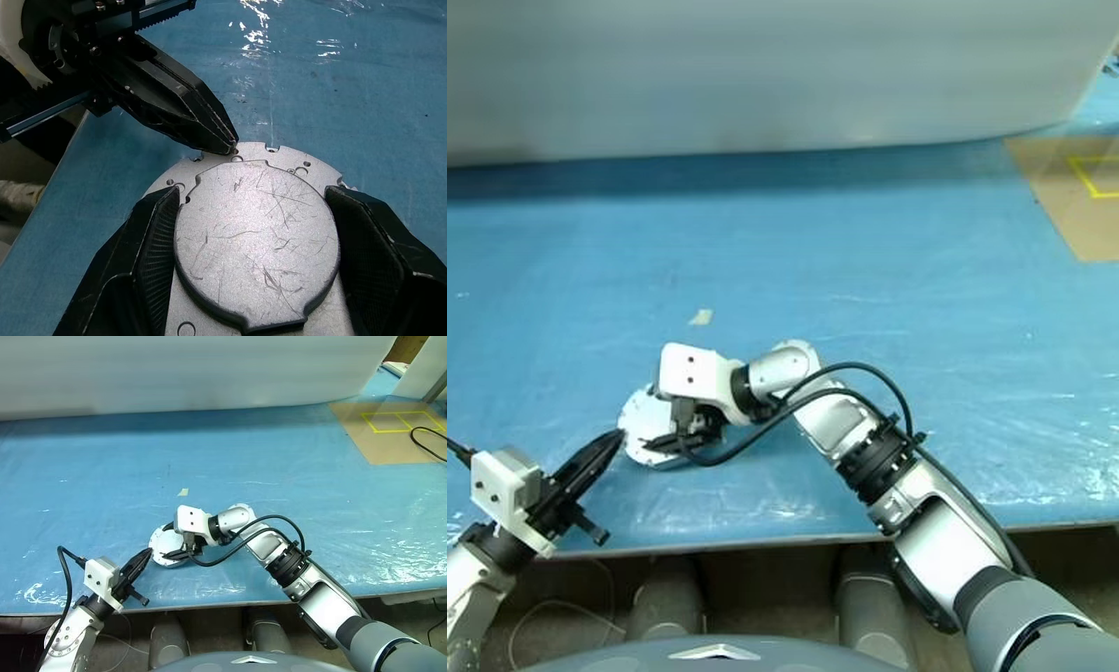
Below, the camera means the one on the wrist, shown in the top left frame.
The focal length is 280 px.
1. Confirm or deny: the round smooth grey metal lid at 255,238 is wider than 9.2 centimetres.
No
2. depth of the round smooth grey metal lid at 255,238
8.3 centimetres
